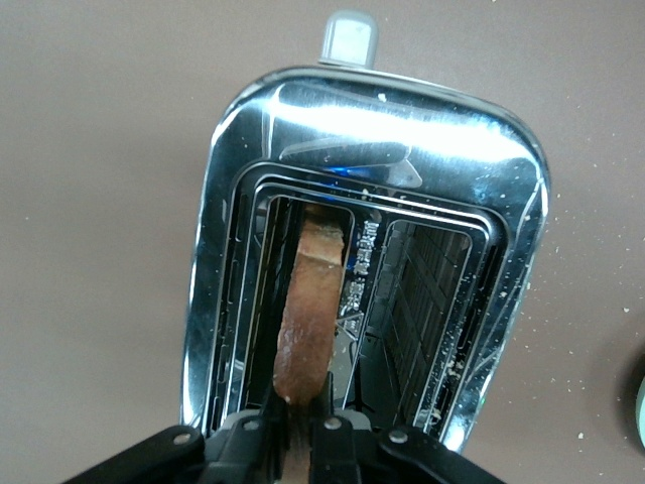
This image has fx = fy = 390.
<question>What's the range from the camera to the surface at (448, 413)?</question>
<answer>19.1 cm.</answer>
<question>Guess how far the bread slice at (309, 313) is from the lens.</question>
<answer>13.9 cm.</answer>
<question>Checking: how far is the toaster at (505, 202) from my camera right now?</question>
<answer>16.0 cm.</answer>
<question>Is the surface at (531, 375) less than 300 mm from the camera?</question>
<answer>No.</answer>
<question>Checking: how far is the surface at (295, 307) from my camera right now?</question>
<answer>13.9 cm.</answer>
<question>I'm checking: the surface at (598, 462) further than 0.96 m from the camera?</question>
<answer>No.</answer>
